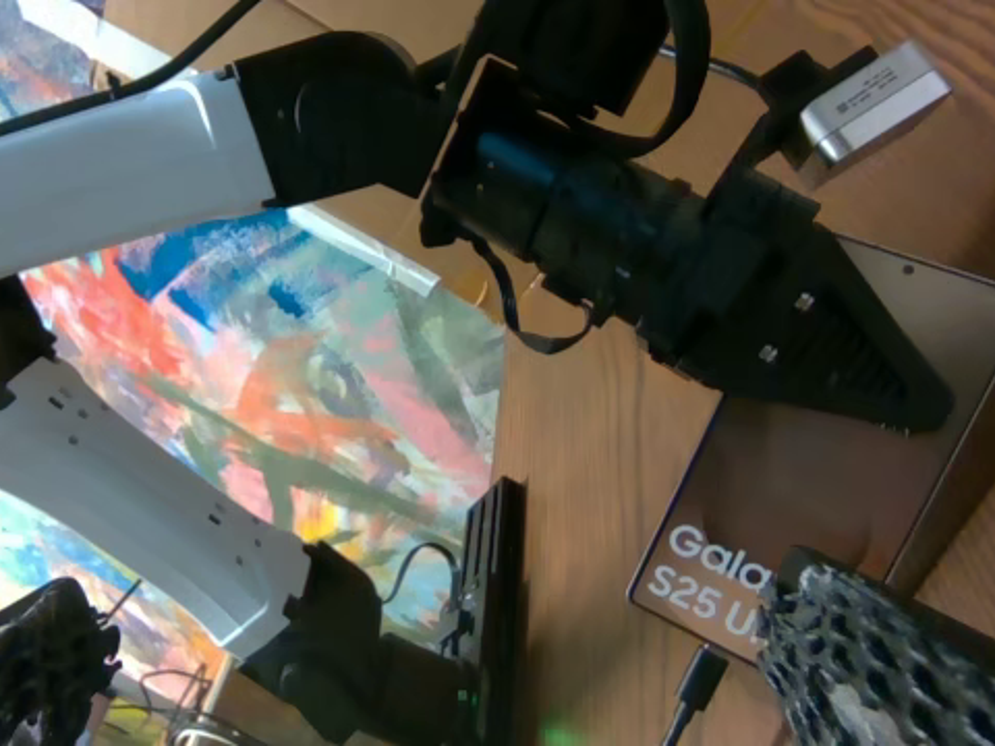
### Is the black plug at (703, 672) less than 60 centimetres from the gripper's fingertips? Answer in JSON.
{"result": true}

